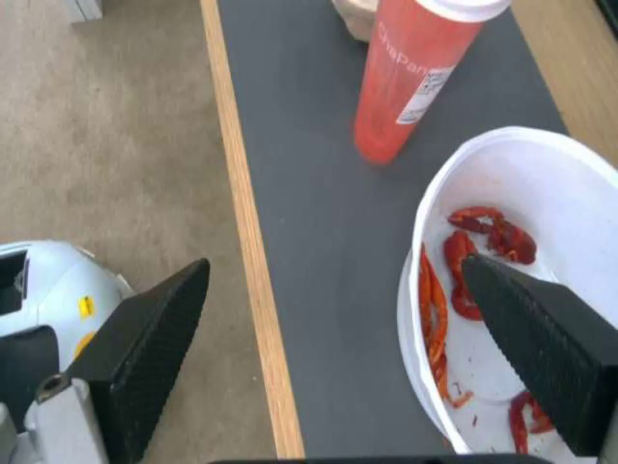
the surface at x=279, y=385 ↔ the surface at x=100, y=148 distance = 121 cm.
range to the surface at x=279, y=385 = 29 cm.
closer to camera (the surface at x=100, y=148 vs the surface at x=337, y=205) = The surface at x=337, y=205.
d(the surface at x=337, y=205, the surface at x=178, y=240) = 93 cm.
lens-to-surface at x=178, y=240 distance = 112 cm.
the surface at x=248, y=381 depth from viewpoint = 103 cm.
